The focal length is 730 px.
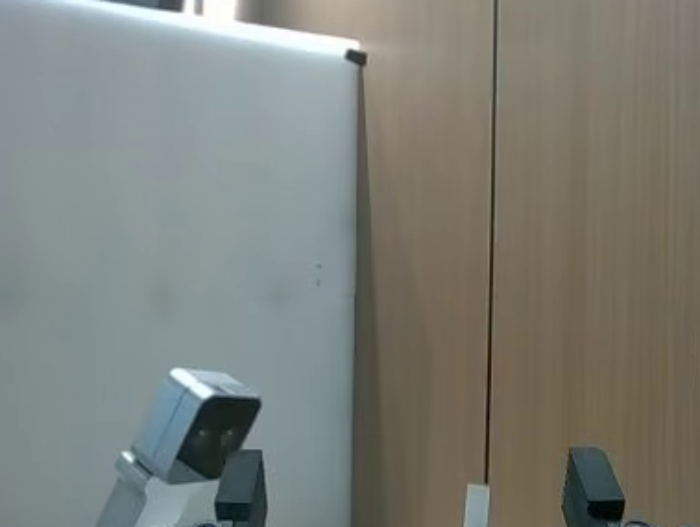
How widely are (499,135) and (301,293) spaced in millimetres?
393

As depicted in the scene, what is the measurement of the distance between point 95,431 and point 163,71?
436 millimetres

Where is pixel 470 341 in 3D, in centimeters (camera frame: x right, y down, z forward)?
(11.3, 7.4, 68.1)

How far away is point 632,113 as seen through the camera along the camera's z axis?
0.48 m

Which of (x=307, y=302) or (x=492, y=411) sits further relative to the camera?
(x=307, y=302)

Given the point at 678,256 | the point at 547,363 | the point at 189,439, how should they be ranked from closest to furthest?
1. the point at 189,439
2. the point at 678,256
3. the point at 547,363

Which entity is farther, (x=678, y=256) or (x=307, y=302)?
(x=307, y=302)

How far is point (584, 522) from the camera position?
0.15 metres

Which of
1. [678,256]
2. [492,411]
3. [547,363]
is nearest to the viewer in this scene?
[678,256]

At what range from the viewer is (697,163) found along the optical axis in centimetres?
42.7

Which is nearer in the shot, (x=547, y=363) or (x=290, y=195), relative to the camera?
(x=547, y=363)

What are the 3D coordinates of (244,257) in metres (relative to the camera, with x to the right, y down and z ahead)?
(-0.132, -0.006, 0.920)

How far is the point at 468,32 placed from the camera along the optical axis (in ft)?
2.28

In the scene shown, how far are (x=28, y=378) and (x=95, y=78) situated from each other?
1.158ft

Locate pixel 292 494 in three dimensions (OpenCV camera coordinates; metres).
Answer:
(-0.076, 0.308, 0.950)

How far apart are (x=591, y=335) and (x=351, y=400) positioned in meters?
0.51

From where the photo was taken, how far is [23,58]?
828mm

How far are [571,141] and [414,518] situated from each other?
1.491 feet

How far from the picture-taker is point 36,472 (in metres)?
0.84

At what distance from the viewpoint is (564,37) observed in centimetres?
55.3

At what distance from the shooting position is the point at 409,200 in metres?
0.82

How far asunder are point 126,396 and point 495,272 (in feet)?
1.60

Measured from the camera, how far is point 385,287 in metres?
0.88
